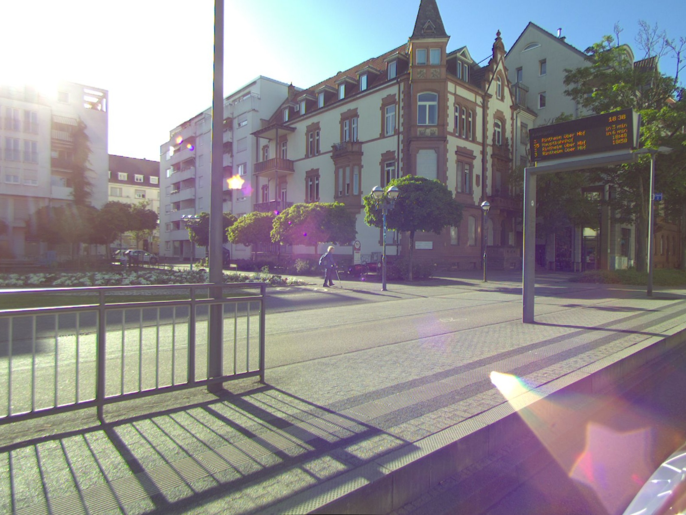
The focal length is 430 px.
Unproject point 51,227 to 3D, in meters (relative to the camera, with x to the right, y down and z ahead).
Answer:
(-25.81, -2.55, 37.13)

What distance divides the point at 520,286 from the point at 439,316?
1067cm

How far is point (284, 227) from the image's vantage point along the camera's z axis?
27156 mm

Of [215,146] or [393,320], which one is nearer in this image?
[215,146]

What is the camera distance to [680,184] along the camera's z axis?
85.2 ft

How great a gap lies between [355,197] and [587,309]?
24967 mm

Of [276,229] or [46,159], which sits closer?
[276,229]

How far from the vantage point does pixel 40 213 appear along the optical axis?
37.2 m

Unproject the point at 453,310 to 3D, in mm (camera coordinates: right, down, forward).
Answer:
(2551, 1178, 9898)

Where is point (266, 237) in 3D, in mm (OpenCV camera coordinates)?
(-5865, -1521, 32565)

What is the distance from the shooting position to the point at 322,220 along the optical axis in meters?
25.7

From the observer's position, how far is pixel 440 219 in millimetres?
22506

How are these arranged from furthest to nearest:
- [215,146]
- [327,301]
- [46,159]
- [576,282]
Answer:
[46,159]
[576,282]
[327,301]
[215,146]

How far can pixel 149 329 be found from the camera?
793 centimetres

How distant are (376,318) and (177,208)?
62846 millimetres

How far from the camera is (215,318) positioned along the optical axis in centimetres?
960

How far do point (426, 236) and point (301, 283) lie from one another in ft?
48.5

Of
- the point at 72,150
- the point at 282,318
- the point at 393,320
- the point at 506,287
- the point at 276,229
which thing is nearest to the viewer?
the point at 393,320

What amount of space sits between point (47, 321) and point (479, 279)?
18.3 meters

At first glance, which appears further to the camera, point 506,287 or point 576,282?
point 576,282

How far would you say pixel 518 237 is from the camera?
37.1m

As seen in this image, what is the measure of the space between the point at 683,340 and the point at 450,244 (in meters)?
24.0

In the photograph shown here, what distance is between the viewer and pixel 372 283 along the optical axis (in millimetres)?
18436
